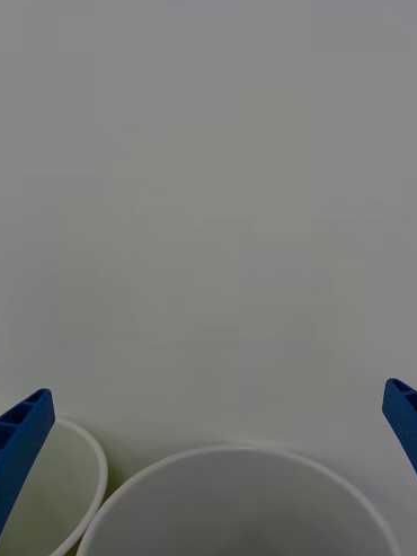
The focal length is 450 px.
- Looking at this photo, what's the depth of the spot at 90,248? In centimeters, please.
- approx. 36.9cm
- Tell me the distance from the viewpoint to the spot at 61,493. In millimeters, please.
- approx. 423mm
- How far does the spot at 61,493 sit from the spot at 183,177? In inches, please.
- approx. 12.5in
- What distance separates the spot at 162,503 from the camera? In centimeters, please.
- approx. 36.0cm
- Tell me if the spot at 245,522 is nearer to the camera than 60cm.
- yes
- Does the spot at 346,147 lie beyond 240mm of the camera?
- yes
